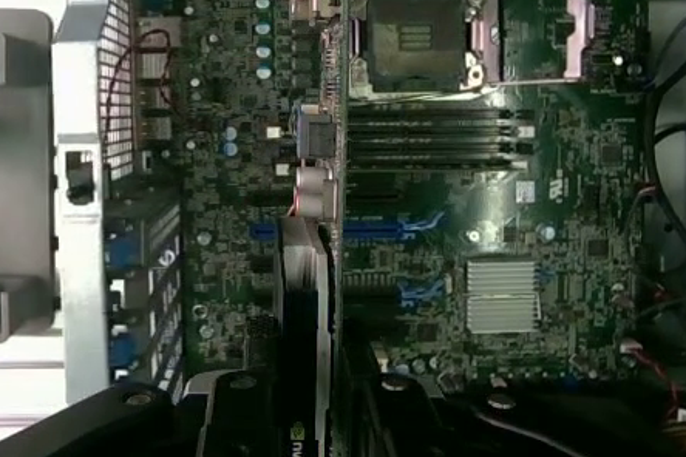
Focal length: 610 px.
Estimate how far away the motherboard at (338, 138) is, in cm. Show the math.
Physical size ≈ 28.5 cm
Edges: (174, 143), (639, 131)
Apparent size = √((639 − 174)² + (143 − 131)²) = 465 px
Depth = focal length × physical size / apparent size = 610 × 28.5 / 465 = 37.4 cm
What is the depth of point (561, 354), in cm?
37.9
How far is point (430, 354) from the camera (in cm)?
37.8
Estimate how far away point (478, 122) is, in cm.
36.7
